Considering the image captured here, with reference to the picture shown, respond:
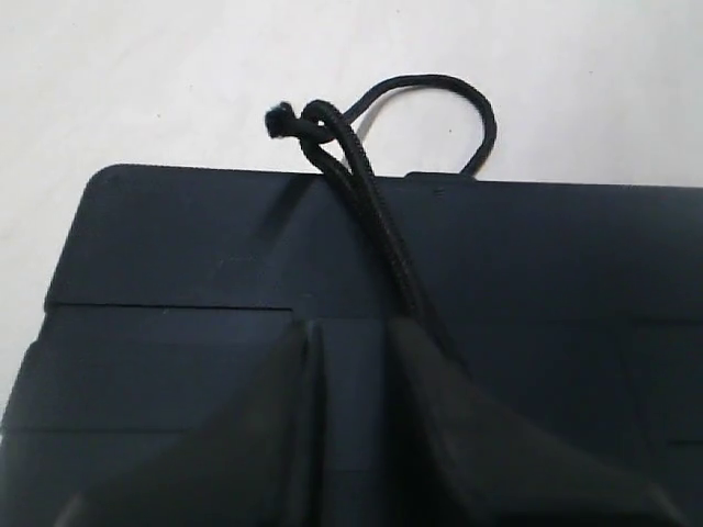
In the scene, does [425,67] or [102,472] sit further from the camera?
[425,67]

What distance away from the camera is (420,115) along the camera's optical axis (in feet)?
1.02

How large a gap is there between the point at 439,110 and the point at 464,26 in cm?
8.2

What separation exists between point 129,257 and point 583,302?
0.15 m

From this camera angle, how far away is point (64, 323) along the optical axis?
0.536 feet

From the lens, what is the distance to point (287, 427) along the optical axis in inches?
2.97

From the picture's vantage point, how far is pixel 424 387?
0.278ft

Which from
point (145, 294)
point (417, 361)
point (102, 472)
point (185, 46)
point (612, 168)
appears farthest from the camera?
point (185, 46)

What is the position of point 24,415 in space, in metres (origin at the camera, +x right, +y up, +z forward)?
(-0.088, -0.048, 0.148)

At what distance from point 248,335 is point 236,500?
110mm

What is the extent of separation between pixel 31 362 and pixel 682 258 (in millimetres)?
208

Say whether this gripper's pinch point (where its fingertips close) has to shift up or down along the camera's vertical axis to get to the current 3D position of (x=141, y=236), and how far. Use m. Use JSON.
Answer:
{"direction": "up", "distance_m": 0.033}

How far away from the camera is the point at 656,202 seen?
0.657ft

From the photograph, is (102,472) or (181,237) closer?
(102,472)

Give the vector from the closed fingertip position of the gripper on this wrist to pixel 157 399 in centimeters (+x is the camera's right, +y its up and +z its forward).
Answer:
(-5.5, -1.2, 3.1)

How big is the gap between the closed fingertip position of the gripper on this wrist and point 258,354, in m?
0.05

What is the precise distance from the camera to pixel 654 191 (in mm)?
204

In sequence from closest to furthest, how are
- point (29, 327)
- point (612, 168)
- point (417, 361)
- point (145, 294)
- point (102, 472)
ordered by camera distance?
point (417, 361) → point (102, 472) → point (145, 294) → point (29, 327) → point (612, 168)

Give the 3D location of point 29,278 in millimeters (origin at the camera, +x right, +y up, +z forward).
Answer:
(-145, -18, 247)

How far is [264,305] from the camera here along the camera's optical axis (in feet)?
0.55

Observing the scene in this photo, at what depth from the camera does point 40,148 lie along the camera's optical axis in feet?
0.96

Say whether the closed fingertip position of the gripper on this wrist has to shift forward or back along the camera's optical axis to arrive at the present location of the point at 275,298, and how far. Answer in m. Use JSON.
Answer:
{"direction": "forward", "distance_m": 0.049}

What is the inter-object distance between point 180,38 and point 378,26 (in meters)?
0.13

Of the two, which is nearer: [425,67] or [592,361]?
[592,361]

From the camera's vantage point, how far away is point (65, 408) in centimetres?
14.9

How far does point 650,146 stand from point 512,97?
0.08 metres

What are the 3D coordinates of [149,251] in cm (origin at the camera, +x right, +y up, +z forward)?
(-6.5, -0.4, 17.8)
